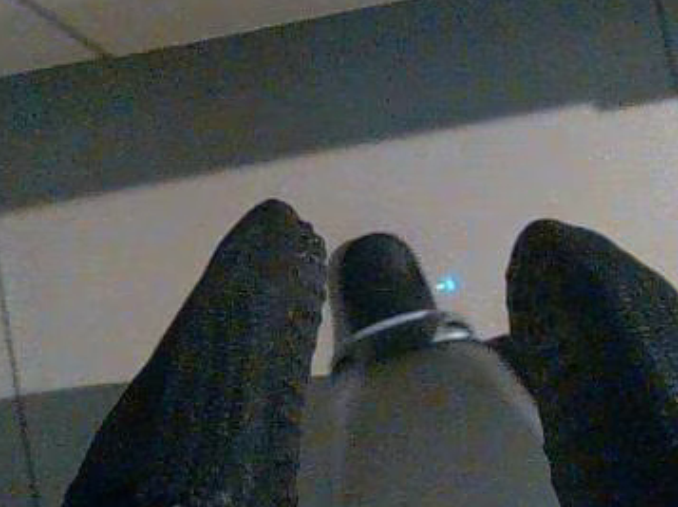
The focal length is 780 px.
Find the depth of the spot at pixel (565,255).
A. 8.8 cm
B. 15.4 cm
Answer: A
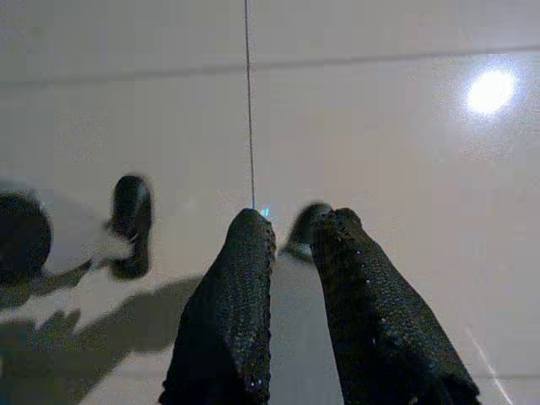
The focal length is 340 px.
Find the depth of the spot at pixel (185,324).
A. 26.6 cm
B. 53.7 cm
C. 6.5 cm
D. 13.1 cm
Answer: C
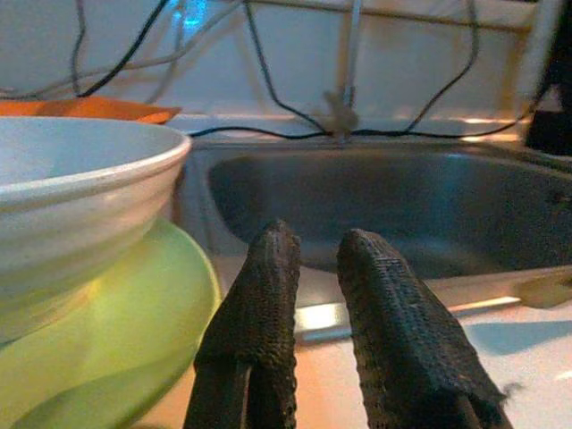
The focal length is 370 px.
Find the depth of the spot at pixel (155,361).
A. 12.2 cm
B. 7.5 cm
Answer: A
